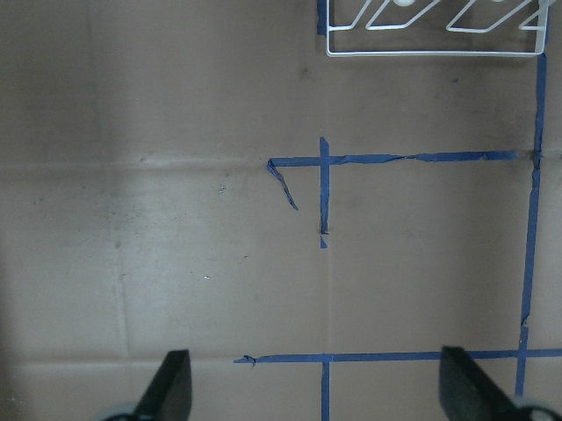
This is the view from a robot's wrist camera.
the surface at (348, 247) depth (cm):
47.8
the surface at (291, 241) depth from viewpoint (cm):
47.8
the surface at (328, 375) camera depth (cm):
50.4
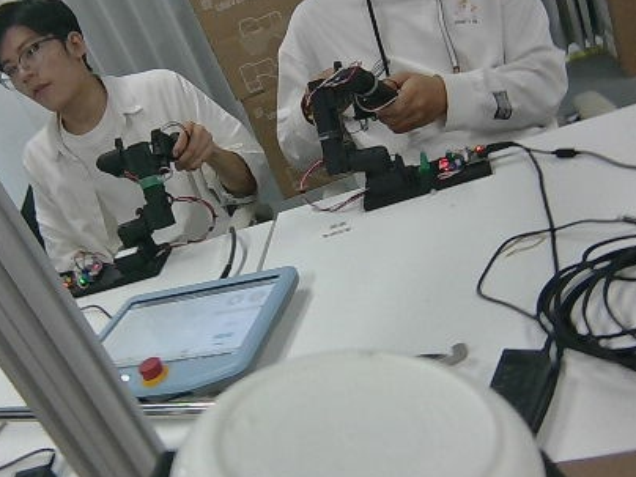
the surface at (60, 225) depth (cm):
165.0
the surface at (384, 388) depth from viewpoint (cm):
13.0
the surface at (150, 199) camera depth (cm):
118.0
